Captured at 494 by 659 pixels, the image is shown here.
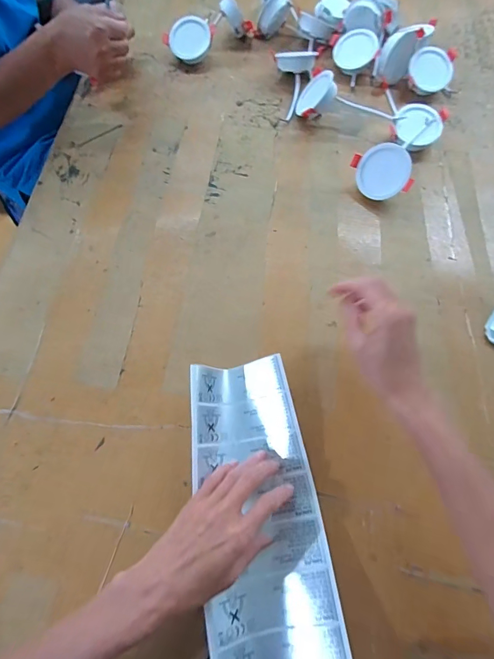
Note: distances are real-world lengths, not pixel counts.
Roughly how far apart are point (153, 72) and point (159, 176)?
0.829 feet

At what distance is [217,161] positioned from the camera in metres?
0.58

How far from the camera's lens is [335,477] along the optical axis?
39.8cm

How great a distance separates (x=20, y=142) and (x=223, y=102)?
0.43 m

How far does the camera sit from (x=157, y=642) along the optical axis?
0.34 meters

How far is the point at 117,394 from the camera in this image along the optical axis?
43.1 centimetres

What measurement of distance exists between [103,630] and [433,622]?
294mm

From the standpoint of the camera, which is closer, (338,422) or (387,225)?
(338,422)

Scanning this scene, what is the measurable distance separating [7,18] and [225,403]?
777 mm

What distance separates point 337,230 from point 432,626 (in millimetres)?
454

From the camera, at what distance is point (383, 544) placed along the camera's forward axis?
366mm

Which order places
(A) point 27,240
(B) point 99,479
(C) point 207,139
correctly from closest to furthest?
(B) point 99,479 → (A) point 27,240 → (C) point 207,139

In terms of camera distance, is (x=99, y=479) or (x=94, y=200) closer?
(x=99, y=479)

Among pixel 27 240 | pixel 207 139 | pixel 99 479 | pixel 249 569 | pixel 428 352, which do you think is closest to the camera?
pixel 249 569

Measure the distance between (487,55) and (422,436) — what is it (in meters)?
0.76

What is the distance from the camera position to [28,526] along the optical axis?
1.244ft

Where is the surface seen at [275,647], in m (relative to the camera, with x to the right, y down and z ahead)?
(0.025, 0.284, 0.328)

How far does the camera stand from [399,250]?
512 millimetres

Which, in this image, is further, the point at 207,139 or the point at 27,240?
the point at 207,139

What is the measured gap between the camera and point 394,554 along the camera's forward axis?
14.27 inches

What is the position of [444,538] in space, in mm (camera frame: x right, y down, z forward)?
(196, 207, 365)

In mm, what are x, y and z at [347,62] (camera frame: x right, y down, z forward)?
(178, -470, 648)

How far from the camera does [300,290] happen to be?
48.9cm
